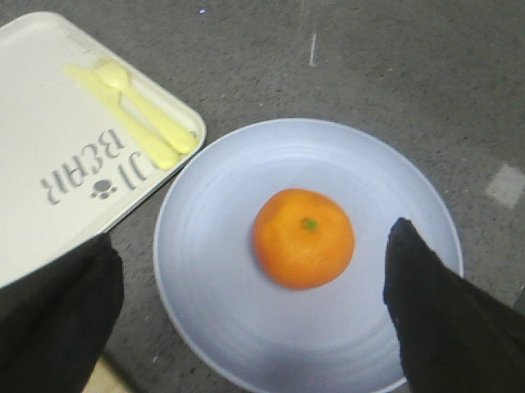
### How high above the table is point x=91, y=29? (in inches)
0.0 in

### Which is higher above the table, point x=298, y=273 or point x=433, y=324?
Point x=433, y=324

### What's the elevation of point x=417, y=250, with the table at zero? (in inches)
8.7 in

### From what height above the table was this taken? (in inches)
12.1 in

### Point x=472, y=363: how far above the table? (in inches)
9.1 in

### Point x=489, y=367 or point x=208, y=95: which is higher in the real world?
Point x=489, y=367

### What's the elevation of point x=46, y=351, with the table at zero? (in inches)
9.1 in

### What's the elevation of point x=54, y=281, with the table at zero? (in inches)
9.1 in

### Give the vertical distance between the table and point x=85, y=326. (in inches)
8.6 in

